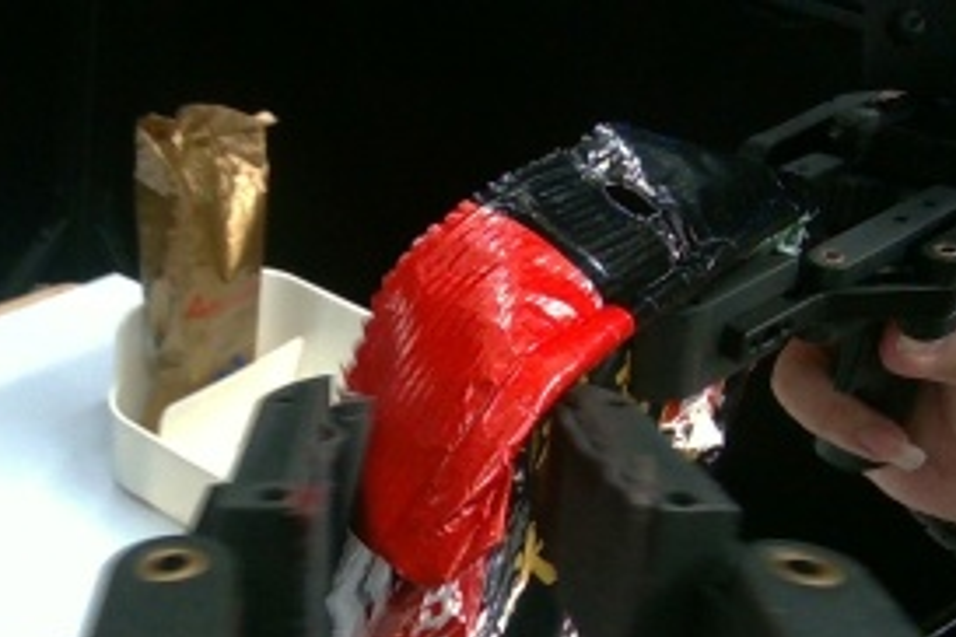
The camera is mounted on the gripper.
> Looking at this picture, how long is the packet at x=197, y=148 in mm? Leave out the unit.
137
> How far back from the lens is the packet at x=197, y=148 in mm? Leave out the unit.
345
